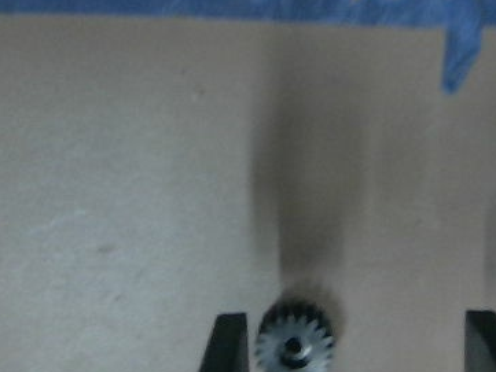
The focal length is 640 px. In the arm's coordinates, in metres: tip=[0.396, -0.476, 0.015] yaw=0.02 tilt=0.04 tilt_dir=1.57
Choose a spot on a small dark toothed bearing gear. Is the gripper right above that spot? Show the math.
Small dark toothed bearing gear: at (294, 342)
Spot straight below the gripper: (349, 312)
Offset right in the image ≈ -0.015 m
Offset up in the image ≈ -0.007 m
Image right, in the arm's axes = (cos(yaw), sin(yaw)) = (cos(0.02), sin(0.02)) = (1.000, 0.020)
Image up, in the arm's axes = (-sin(yaw), cos(yaw)) = (-0.020, 1.000)
Move = offset right × image right + offset up × image up = -0.015 × (1.000, 0.020) + (-0.007) × (-0.020, 1.000) = (-0.015, -0.007) m
Target = tip + move = (0.396, -0.476) + (-0.015, -0.007) = (0.381, -0.483) m
Distance to move = √((-0.015)² + (-0.007)²) = 0.017 m
Lined up (within 0.02 m)? 0.017 < 0.02, so yes
